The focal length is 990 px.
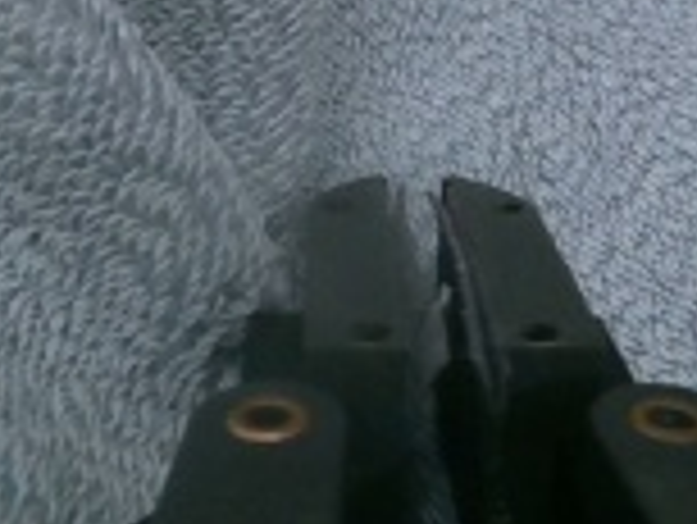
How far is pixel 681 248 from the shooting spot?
0.428 ft

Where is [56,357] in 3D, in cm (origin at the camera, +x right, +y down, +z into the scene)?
(-2.8, 0.9, 9.4)

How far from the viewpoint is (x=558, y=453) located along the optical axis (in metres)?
0.080

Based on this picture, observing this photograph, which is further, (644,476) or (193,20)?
(193,20)

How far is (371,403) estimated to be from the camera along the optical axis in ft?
0.260

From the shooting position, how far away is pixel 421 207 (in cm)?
12.9

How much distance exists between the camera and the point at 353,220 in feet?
0.332

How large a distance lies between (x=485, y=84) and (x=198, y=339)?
0.219 feet

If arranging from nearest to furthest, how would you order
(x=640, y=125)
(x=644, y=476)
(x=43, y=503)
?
(x=644, y=476)
(x=43, y=503)
(x=640, y=125)

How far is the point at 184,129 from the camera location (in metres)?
0.106

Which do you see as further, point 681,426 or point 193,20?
point 193,20

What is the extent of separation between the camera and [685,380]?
0.384ft

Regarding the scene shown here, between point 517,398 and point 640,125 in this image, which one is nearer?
point 517,398

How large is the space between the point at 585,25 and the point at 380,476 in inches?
3.96

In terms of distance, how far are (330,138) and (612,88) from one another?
0.046m

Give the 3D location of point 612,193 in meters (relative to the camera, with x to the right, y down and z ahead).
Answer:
(0.036, -0.009, 0.136)

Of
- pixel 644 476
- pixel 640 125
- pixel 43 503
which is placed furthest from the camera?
pixel 640 125

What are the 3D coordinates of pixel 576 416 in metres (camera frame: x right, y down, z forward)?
(0.018, 0.012, 0.078)

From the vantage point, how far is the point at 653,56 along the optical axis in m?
0.153

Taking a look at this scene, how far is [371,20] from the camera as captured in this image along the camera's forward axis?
0.149 metres

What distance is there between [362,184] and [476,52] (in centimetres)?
4.5

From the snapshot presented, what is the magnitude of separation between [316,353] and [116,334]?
0.027 metres
